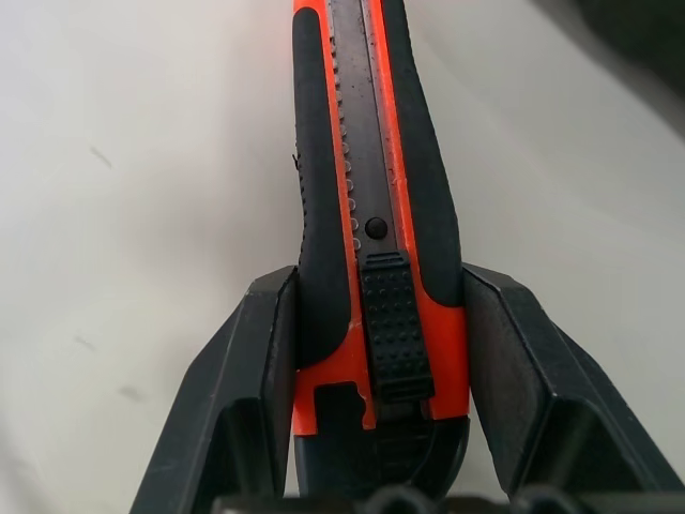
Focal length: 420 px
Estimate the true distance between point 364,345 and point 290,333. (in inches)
0.6 inches
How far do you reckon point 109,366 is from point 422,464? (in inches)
3.0 inches
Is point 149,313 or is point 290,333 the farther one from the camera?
Point 149,313
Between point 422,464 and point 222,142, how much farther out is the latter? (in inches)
1.0 inches
